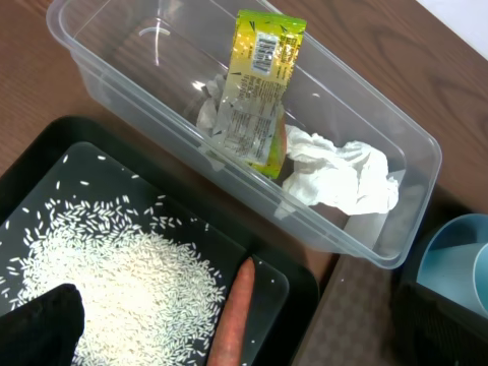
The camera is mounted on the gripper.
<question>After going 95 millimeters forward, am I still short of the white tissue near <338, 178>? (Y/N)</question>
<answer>Y</answer>
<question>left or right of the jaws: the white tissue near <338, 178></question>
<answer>right</answer>
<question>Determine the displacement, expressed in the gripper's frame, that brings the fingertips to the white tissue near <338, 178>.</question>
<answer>95 millimeters to the right; 58 millimeters down; 205 millimeters forward</answer>
